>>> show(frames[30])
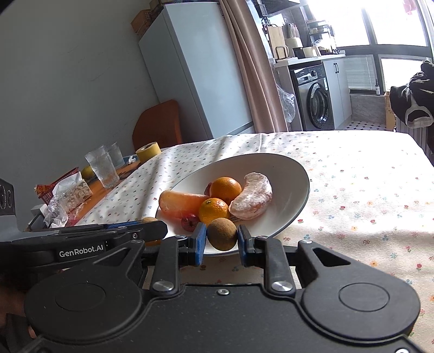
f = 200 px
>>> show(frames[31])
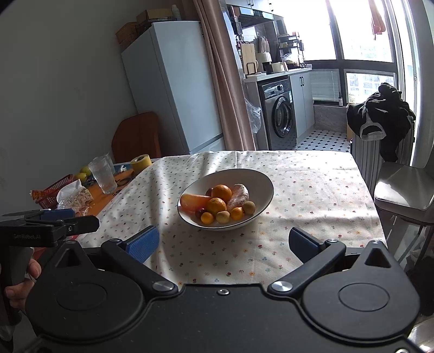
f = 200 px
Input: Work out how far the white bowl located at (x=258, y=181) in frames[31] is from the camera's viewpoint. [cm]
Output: About 44.9 centimeters
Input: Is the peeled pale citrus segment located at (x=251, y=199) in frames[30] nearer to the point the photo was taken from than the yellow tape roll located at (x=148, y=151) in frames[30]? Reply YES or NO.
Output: YES
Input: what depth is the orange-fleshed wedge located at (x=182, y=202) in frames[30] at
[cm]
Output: About 26.0 centimeters
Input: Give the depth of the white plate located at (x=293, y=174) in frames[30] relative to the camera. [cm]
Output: About 25.7 centimeters
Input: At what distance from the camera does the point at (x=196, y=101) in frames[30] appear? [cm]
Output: About 103.0 centimeters
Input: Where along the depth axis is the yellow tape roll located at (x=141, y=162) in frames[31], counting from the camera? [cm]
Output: About 71.1 centimeters
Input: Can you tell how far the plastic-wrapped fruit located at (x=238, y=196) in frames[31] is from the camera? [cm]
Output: About 41.9 centimeters
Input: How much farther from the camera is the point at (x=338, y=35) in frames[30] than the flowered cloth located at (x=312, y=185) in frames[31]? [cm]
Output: 134.4 centimeters
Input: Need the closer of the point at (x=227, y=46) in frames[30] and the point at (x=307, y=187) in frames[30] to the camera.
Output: The point at (x=307, y=187) in frames[30]
